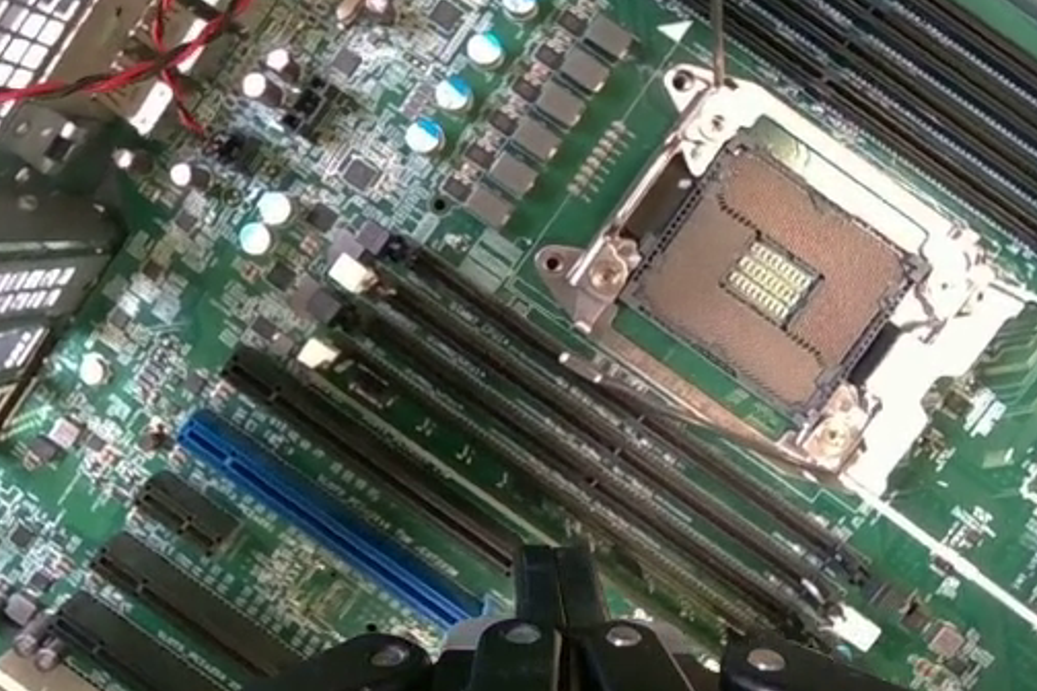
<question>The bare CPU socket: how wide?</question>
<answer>approx. 0.058 m</answer>
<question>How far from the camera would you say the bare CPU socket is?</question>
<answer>approx. 0.206 m</answer>
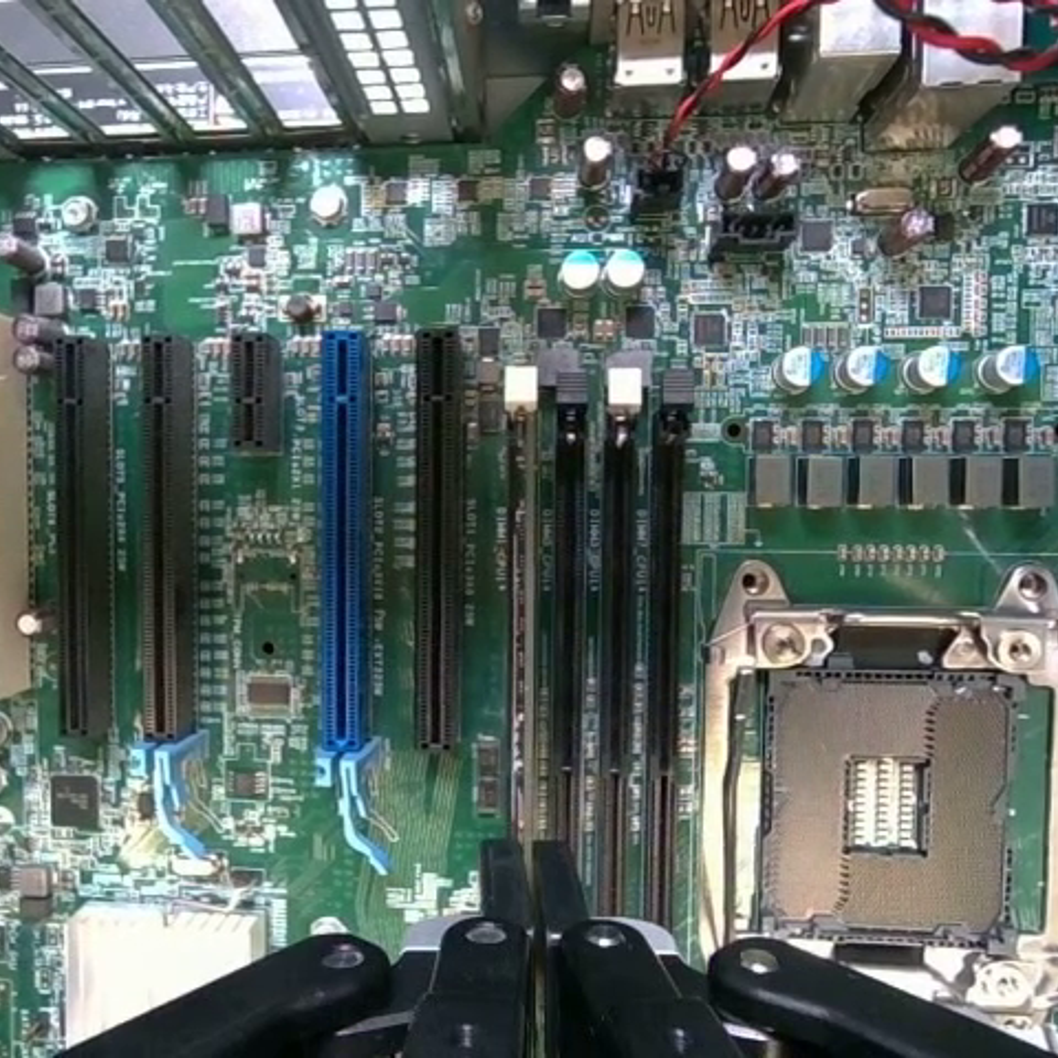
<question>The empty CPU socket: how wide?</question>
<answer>approx. 0.048 m</answer>
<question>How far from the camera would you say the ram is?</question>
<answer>approx. 0.187 m</answer>
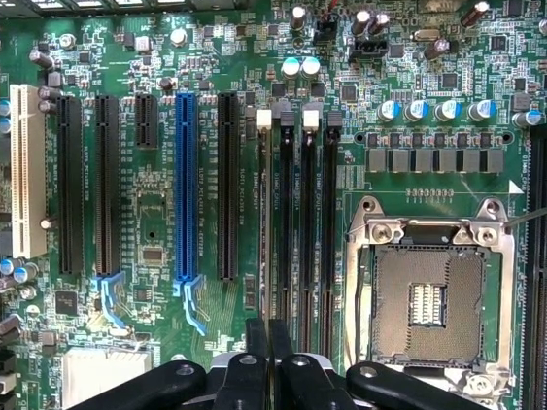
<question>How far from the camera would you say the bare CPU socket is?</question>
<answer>approx. 0.182 m</answer>
